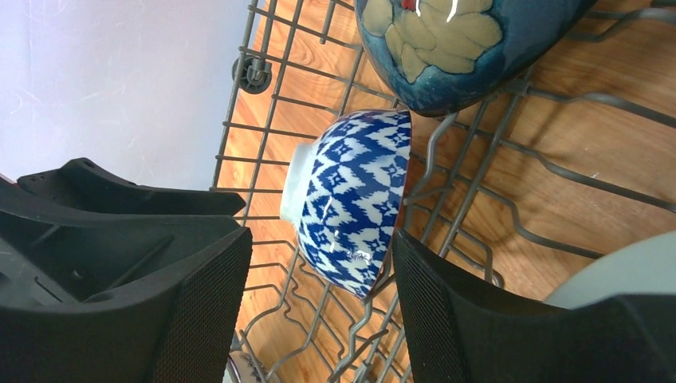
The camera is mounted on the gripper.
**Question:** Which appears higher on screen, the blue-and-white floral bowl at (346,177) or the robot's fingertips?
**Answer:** the blue-and-white floral bowl at (346,177)

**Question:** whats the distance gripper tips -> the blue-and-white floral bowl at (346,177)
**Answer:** 3.0 centimetres

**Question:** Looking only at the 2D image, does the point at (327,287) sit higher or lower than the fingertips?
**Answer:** lower

